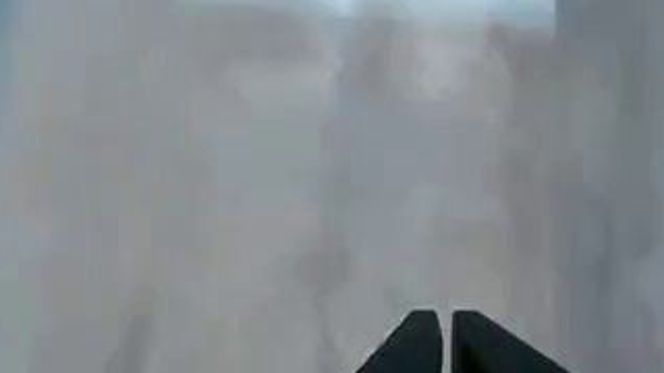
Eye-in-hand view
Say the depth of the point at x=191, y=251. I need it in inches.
The point at x=191, y=251 sits about 8.3in away.
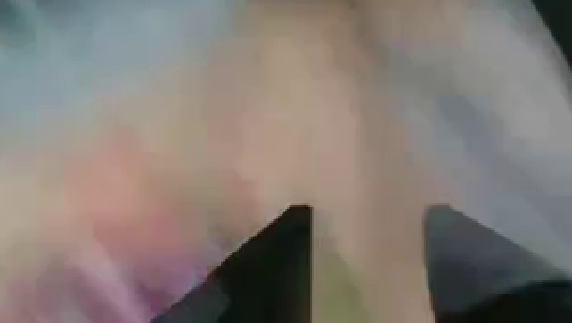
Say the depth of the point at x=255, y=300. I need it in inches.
The point at x=255, y=300 sits about 2.7in away.
